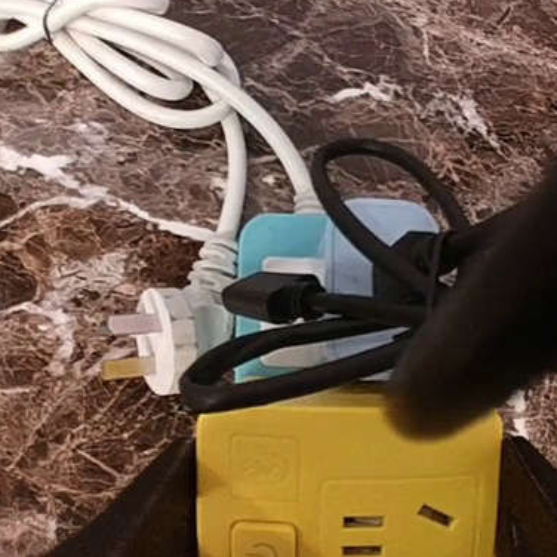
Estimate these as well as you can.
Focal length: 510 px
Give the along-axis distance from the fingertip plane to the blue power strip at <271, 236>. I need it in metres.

0.077 metres ahead.

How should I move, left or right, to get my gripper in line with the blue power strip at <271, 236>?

Left!

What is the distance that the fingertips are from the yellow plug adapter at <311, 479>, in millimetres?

It measures 15 millimetres.

